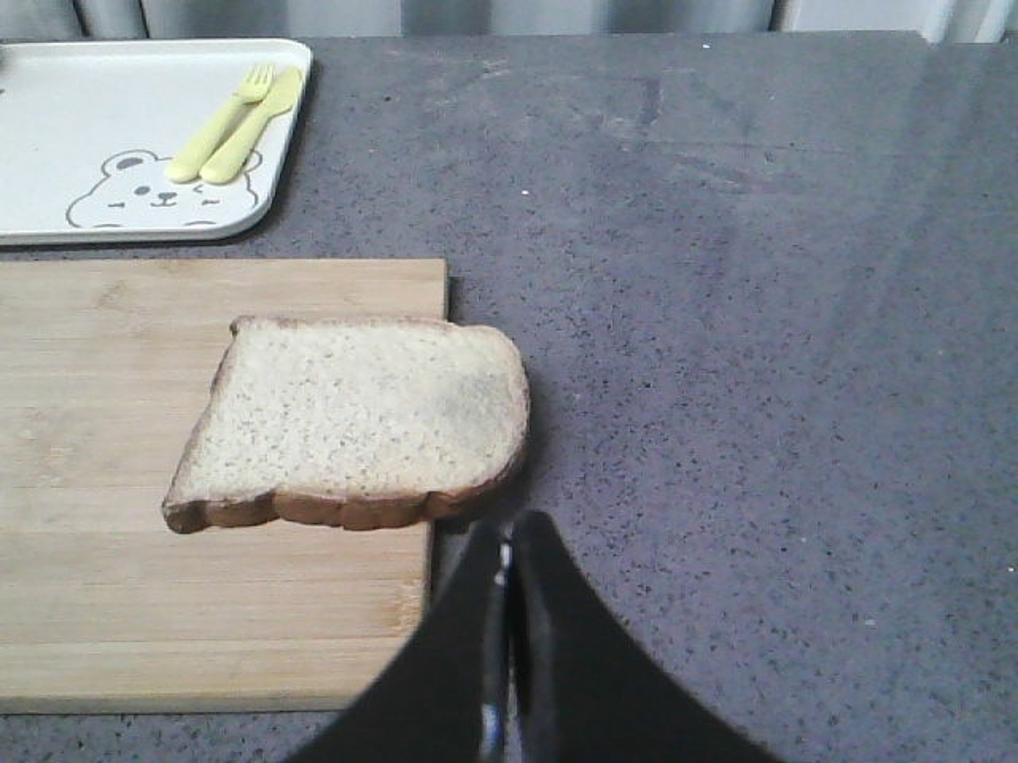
1. Can the hand, opened 30 centimetres, get around the bread? Yes or no?
yes
2. Work out how far the wooden cutting board is from the camera's viewpoint. No need to be exact.
29 centimetres
3. Which is farther from the spot the photo was taken from, the bread or the white tray?
the white tray
